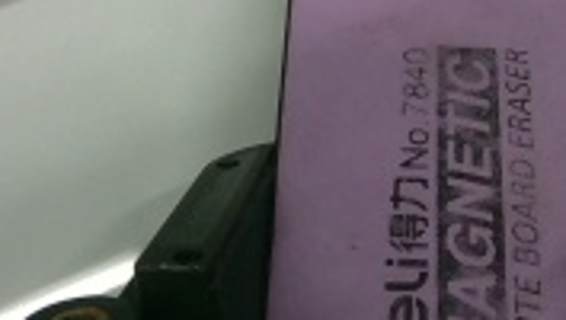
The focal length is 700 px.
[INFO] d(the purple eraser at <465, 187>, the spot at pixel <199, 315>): 3.6 centimetres.
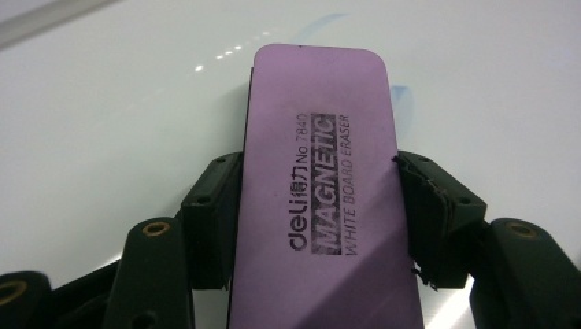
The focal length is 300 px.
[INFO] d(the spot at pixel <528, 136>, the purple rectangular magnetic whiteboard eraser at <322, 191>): 11.8 centimetres.
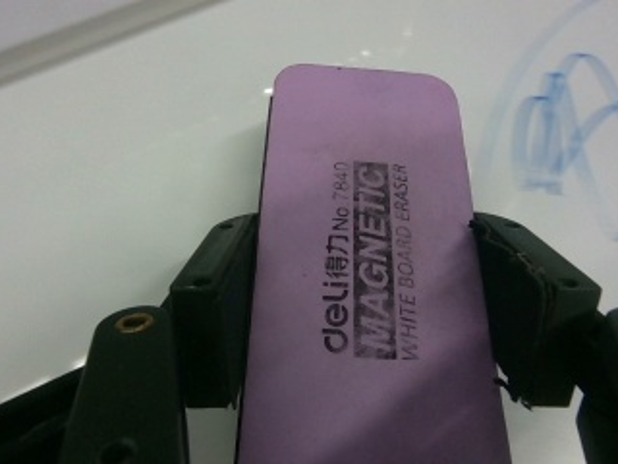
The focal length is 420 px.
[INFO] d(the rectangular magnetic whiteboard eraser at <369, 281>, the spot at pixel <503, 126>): 9.6 centimetres.
